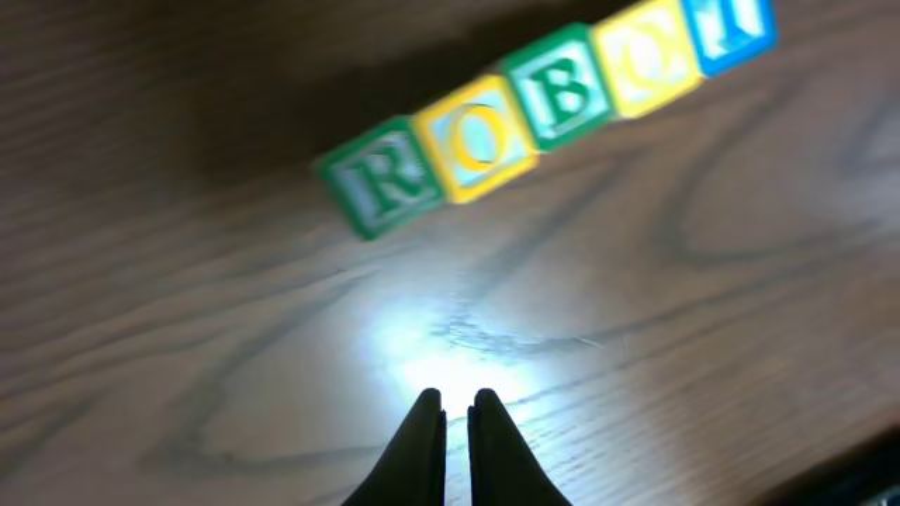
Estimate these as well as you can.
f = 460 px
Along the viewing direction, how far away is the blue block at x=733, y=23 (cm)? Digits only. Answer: 14.5
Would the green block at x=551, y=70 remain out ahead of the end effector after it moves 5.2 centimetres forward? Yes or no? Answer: Yes
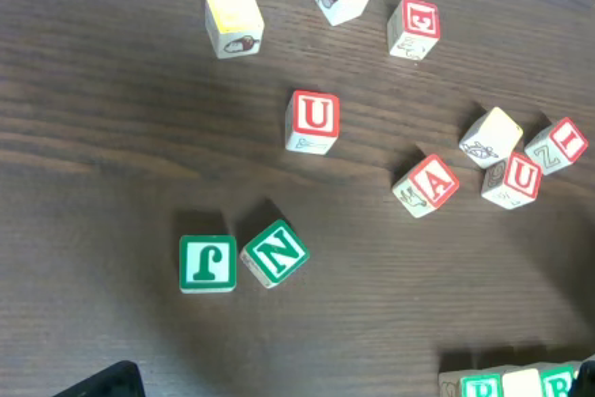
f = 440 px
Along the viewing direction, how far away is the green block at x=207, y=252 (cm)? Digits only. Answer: 24.9
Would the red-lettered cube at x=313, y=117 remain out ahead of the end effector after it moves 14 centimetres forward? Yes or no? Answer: Yes
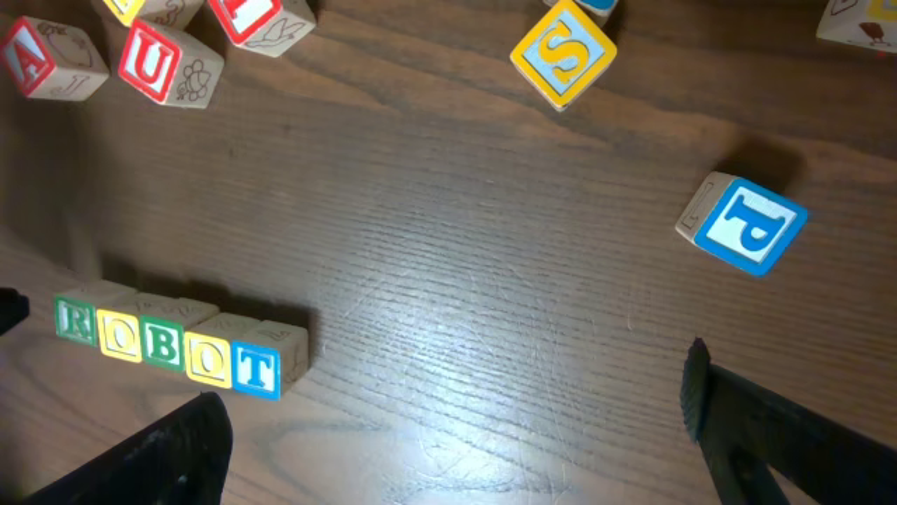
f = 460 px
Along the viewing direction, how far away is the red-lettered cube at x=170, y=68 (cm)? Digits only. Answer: 21.1
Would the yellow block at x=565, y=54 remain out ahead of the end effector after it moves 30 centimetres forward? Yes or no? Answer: No
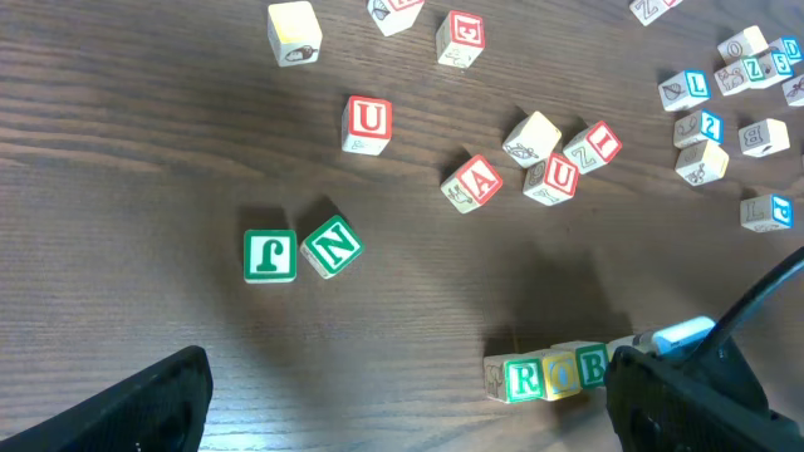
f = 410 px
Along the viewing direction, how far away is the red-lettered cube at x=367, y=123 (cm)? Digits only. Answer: 28.6
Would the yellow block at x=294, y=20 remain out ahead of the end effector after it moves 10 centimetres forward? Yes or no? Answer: Yes
